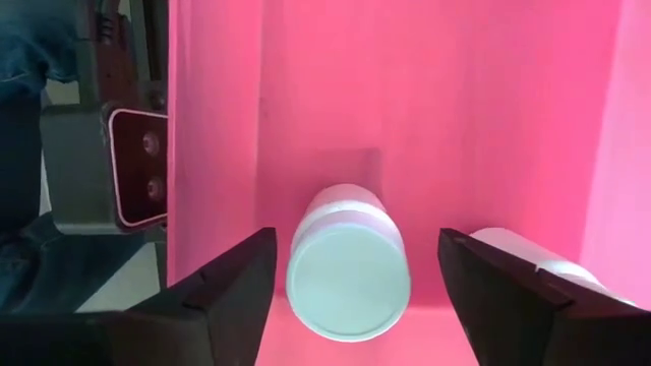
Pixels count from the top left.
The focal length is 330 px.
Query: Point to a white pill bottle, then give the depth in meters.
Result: (348,266), 0.097 metres
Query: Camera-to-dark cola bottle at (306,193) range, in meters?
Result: No dark cola bottle in view
